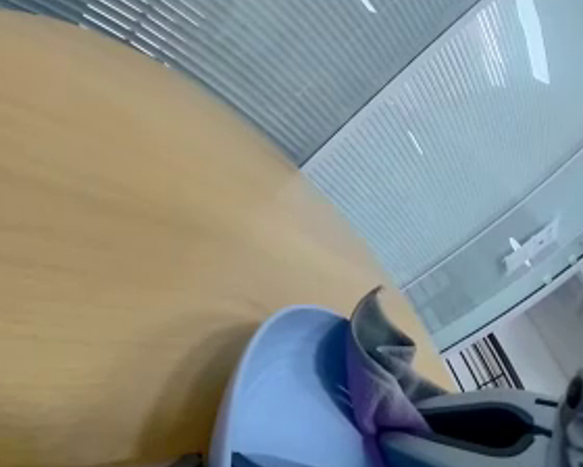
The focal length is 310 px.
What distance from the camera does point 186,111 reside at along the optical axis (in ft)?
1.420

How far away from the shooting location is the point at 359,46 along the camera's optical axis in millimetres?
811

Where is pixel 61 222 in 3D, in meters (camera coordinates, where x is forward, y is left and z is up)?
(0.133, 0.114, 0.011)

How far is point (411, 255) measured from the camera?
1556 millimetres

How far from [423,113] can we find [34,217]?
1.107 meters

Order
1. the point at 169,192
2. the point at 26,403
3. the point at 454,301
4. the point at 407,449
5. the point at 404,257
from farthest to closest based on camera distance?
the point at 454,301 → the point at 404,257 → the point at 169,192 → the point at 407,449 → the point at 26,403

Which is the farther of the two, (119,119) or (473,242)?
(473,242)

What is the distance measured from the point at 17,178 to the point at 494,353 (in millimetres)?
4165

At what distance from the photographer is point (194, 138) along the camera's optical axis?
377 mm

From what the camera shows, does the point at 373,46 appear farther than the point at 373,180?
No

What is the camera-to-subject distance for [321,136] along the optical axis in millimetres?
956

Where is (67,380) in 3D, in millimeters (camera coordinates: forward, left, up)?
(84, 78, -51)

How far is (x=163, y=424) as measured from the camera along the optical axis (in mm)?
103

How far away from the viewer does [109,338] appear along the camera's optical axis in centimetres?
11.1

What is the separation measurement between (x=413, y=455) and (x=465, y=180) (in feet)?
4.483

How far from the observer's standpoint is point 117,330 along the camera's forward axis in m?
0.118

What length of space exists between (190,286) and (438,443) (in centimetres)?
17.4

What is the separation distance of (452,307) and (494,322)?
119.7 centimetres

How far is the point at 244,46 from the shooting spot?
2.342ft

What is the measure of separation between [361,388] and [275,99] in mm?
788

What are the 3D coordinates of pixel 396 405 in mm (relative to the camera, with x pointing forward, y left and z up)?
(179, -70, -102)

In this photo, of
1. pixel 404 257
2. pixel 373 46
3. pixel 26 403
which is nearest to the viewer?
pixel 26 403

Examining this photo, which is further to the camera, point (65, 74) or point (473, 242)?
point (473, 242)
